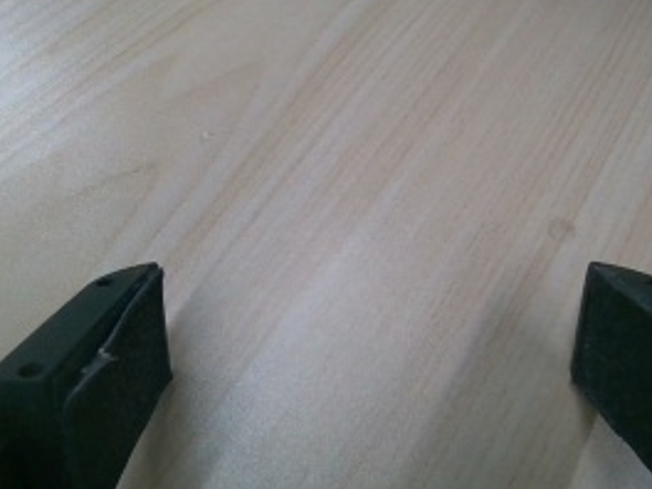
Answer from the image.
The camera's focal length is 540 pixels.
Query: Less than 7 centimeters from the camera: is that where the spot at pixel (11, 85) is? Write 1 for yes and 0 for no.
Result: 0
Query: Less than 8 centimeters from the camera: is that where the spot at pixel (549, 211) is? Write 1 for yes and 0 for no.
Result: 0
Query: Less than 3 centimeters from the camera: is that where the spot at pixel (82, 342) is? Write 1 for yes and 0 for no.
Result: 0
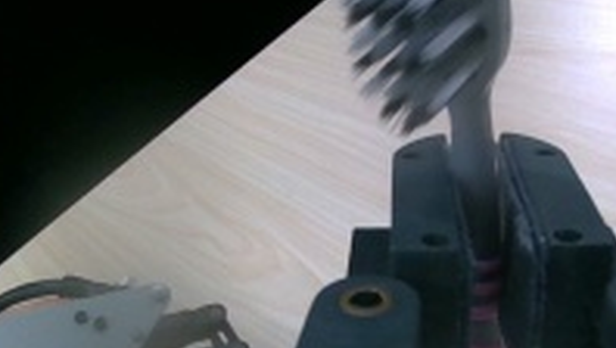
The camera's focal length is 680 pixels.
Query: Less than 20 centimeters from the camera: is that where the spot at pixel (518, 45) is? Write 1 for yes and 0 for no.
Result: 0
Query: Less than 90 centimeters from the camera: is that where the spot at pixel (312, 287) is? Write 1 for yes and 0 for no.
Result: 1
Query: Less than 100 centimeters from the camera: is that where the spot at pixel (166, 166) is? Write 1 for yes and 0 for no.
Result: 1
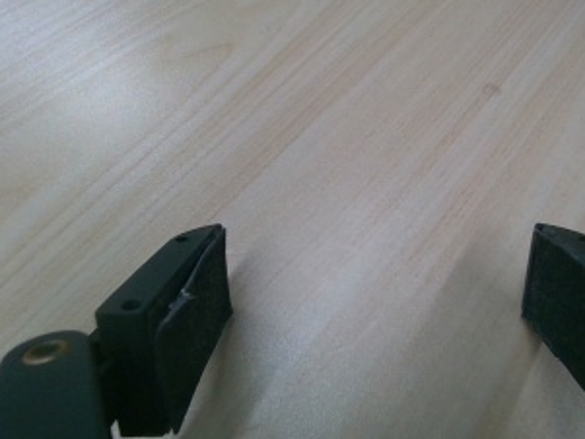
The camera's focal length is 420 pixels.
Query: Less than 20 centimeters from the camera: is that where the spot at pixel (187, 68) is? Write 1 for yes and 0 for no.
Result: 1
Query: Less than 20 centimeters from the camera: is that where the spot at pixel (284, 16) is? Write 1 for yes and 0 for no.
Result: 1
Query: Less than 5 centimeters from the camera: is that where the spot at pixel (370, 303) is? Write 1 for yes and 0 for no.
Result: 0
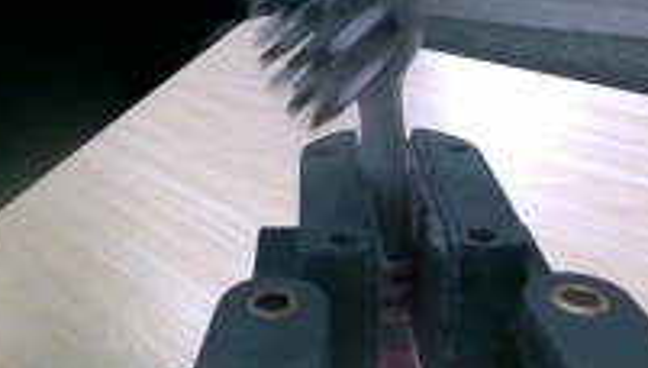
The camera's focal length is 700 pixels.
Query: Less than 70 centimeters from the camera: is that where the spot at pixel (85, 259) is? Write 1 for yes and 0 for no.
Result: 1
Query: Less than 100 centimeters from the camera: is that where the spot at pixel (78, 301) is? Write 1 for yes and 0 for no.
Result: 1
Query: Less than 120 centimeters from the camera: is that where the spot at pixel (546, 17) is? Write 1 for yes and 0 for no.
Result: 0
